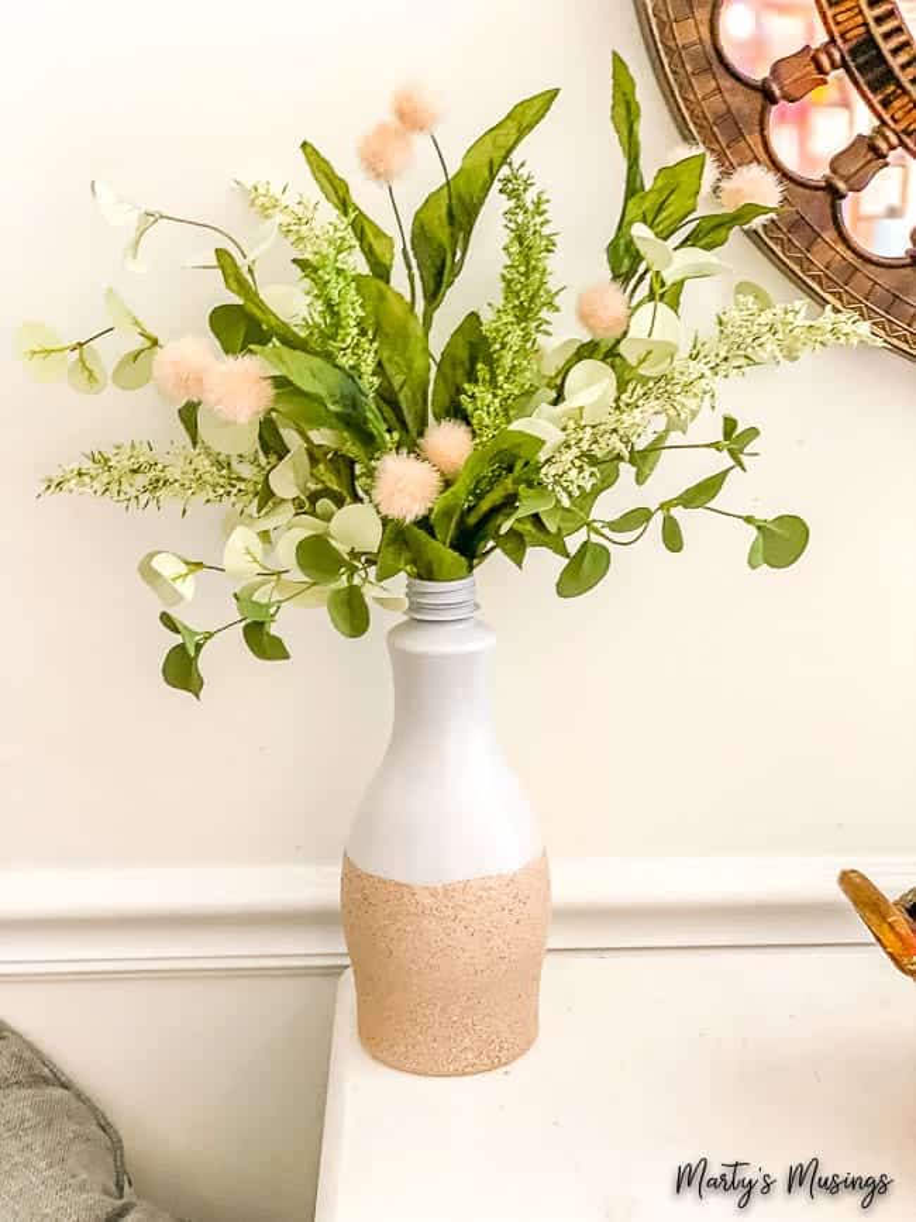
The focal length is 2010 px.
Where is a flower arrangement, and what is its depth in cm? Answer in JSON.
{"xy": [448, 416], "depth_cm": 110.0}
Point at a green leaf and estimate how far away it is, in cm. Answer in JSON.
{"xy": [467, 202], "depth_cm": 108.8}
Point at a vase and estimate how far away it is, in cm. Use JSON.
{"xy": [447, 861], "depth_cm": 109.6}
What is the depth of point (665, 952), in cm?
132.0
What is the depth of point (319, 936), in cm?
130.9
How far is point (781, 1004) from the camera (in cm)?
122.7
